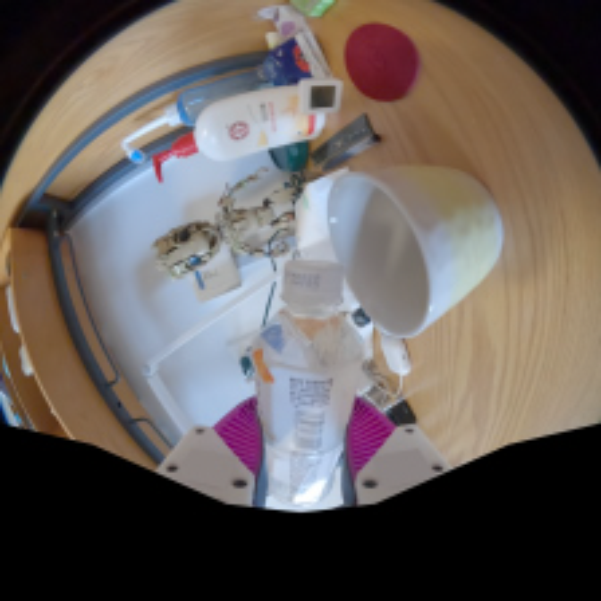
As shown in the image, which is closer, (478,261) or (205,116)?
(478,261)

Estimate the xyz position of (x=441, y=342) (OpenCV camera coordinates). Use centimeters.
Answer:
(13.8, 4.2, 19.9)

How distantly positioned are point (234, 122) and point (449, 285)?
220mm

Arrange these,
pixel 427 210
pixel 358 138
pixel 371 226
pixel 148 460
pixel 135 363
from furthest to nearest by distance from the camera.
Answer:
pixel 135 363 > pixel 148 460 > pixel 358 138 > pixel 371 226 > pixel 427 210

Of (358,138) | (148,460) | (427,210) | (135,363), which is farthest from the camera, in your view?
(135,363)

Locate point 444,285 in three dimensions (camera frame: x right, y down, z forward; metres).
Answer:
(0.053, -0.005, 0.076)

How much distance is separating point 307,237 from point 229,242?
0.11 meters

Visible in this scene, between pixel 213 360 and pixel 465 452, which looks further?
pixel 213 360

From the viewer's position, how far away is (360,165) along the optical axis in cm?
20.2

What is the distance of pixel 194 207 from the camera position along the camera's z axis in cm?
39.2

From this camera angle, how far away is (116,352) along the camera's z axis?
0.39m

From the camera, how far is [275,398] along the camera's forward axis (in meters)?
0.09

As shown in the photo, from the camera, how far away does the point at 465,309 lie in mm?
155

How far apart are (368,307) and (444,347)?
0.399 ft

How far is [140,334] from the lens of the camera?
0.40 meters

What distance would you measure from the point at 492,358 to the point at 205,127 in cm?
32.1

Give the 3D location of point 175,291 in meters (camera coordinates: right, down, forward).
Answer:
(-0.244, -0.016, 0.407)

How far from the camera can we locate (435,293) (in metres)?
0.08

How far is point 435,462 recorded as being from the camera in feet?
0.20

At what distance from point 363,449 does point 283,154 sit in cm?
35.1

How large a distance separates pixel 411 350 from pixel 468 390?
0.10m

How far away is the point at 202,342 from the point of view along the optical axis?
0.43 m
